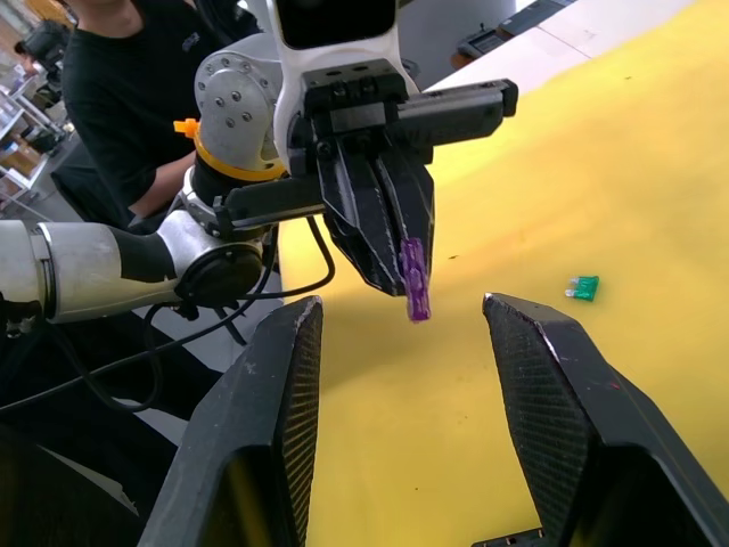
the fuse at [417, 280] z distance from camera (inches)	4.1
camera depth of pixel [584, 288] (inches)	11.5
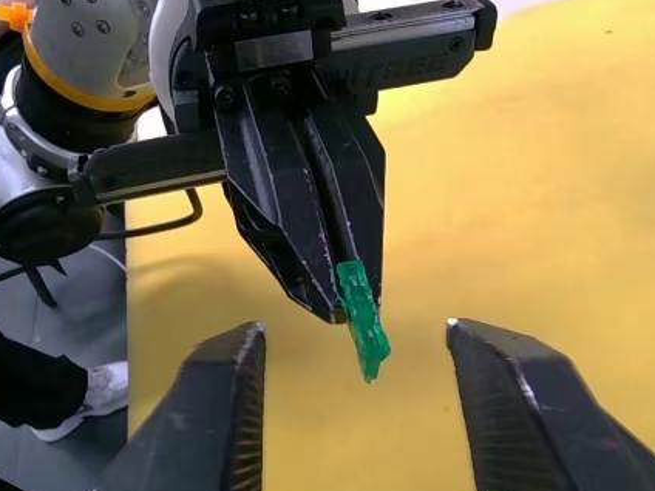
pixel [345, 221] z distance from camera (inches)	4.8
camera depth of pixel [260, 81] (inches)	5.9
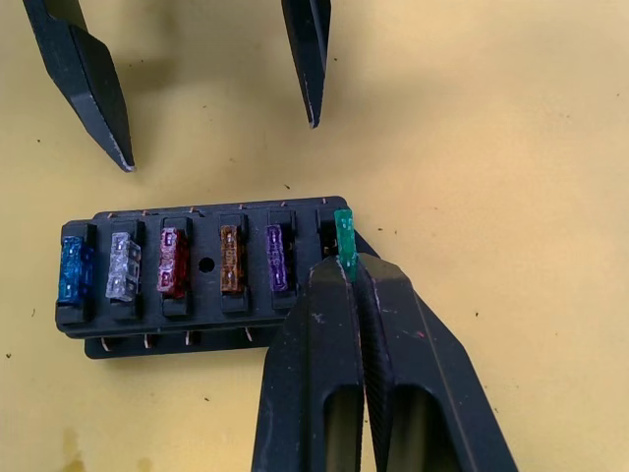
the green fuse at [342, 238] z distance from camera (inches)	4.0
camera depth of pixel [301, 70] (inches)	5.3
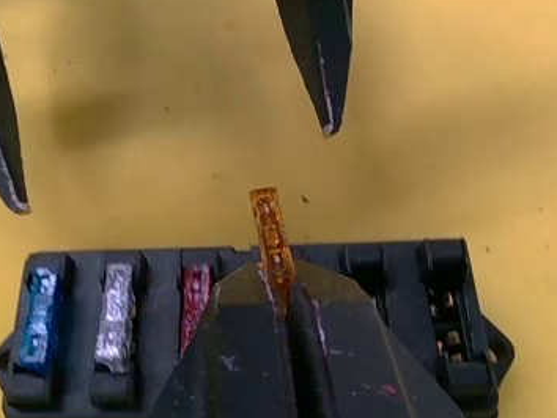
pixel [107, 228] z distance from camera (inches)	6.1
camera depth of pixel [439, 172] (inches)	6.5
